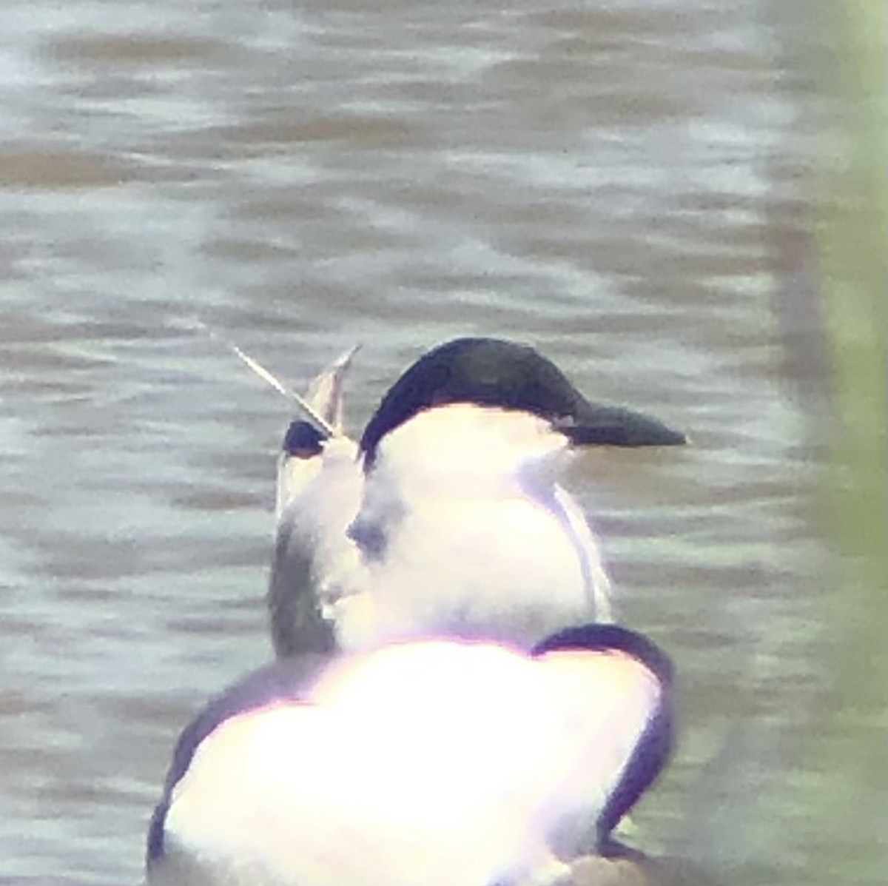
Measured across, the tern @ (442, 505) comes to 4.7 inches.
